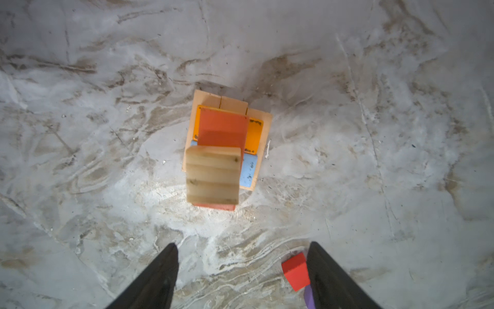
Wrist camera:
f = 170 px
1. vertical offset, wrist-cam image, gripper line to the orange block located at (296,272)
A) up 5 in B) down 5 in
B) down 5 in
